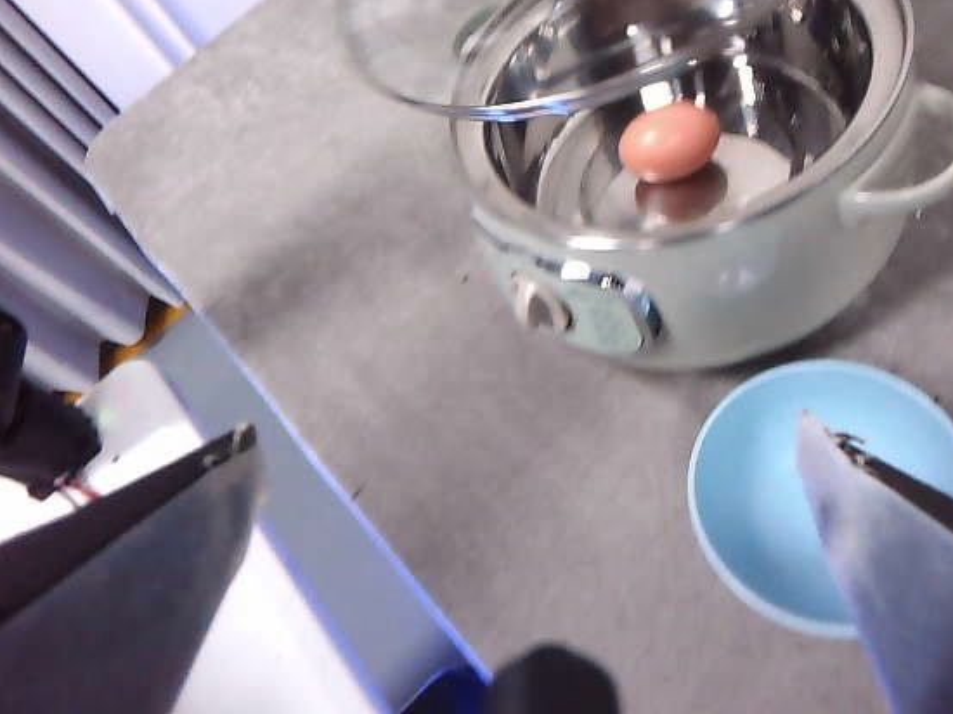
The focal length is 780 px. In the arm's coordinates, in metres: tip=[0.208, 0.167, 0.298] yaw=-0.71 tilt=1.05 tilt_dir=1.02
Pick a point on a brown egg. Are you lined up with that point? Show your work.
Brown egg: at (667, 141)
Where the gripper would land, going straight down: below the picture
Error right in the picture ≈ 0.026 m
Error up in the picture ≈ 0.272 m
Picture right, in the arm's axes = (cos(yaw), sin(yaw)) = (cos(-0.71), sin(-0.71)) = (0.758, -0.652)
Picture up, in the arm's axes = (-sin(yaw), cos(yaw)) = (0.652, 0.758)
Move = error right × picture right + error up × picture up = 0.026 × (0.758, -0.652) + 0.272 × (0.652, 0.758) = (0.197, 0.189) m
Goal = tip + move = (0.208, 0.167) + (0.197, 0.189) = (0.405, 0.356) m
Length of the move = √(0.197² + 0.189²) = 0.273 m
Lined up (within 0.02 m)? 0.273 ≥ 0.02, so no
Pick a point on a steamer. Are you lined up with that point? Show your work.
Steamer: at (716, 229)
Where the gripper would land, going straight down: below the picture
Error right in the picture ≈ 0.042 m
Error up in the picture ≈ 0.168 m
Picture right, in the arm's axes = (cos(yaw), sin(yaw)) = (cos(-0.71), sin(-0.71)) = (0.758, -0.652)
Picture up, in the arm's axes = (-sin(yaw), cos(yaw)) = (0.652, 0.758)
Move = error right × picture right + error up × picture up = 0.042 × (0.758, -0.652) + 0.168 × (0.652, 0.758) = (0.141, 0.100) m
Goal = tip + move = (0.208, 0.167) + (0.141, 0.100) = (0.349, 0.267) m
Length of the move = √(0.141² + 0.100²) = 0.173 m
Lined up (within 0.02 m)? 0.173 ≥ 0.02, so no
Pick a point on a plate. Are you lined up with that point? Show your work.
Plate: at (759, 489)
Where the gripper would land, going straight down: below the picture
Error right in the picture ≈ 0.046 m
Error up in the picture ≈ 0.101 m
Picture right, in the arm's axes = (cos(yaw), sin(yaw)) = (cos(-0.71), sin(-0.71)) = (0.758, -0.652)
Picture up, in the arm's axes = (-sin(yaw), cos(yaw)) = (0.652, 0.758)
Move = error right × picture right + error up × picture up = 0.046 × (0.758, -0.652) + 0.101 × (0.652, 0.758) = (0.101, 0.047) m
Goal = tip + move = (0.208, 0.167) + (0.101, 0.047) = (0.309, 0.214) m
Length of the move = √(0.101² + 0.047²) = 0.111 m
Lined up (within 0.02 m)? 0.111 ≥ 0.02, so no
